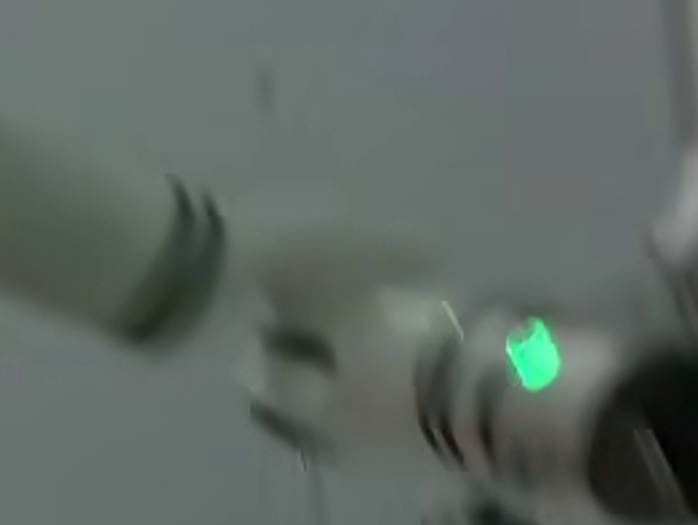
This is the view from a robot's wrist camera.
From the surface at 195,515, how far is the surface at 241,70? Answer: 1.3 ft
I'd like the distance from the camera to the surface at 667,57. Answer: 4.9 ft
What depth would a depth sensor at the camera report for the surface at 592,177? Answer: 4.9 ft
I'd like the distance from the camera to the surface at 195,515. Answer: 4.8 ft
What is the depth value of the surface at 278,57? Answer: 4.8 ft
